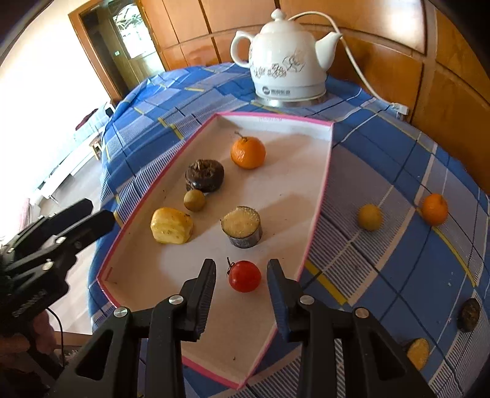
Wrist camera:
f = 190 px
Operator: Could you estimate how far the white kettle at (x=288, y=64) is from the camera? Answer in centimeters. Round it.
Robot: 23 centimeters
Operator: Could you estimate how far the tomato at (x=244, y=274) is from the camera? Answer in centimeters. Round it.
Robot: 14 centimeters
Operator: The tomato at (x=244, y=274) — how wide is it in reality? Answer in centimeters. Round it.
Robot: 3 centimeters
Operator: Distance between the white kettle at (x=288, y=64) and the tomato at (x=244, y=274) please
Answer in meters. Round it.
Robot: 0.31 meters
